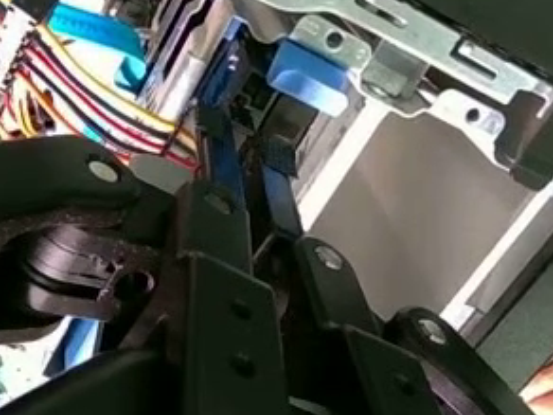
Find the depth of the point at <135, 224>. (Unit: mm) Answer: The camera is 113 millimetres from the point at <135, 224>.
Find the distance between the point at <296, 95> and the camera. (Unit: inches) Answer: I'd say 6.3 inches.
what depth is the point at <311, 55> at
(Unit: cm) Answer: 15.8 centimetres from the camera.
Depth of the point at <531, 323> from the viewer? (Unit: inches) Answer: I'd say 7.0 inches.
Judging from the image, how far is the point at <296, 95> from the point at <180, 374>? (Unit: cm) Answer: Straight line: 9.1 centimetres.
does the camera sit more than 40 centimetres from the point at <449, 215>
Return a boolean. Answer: False
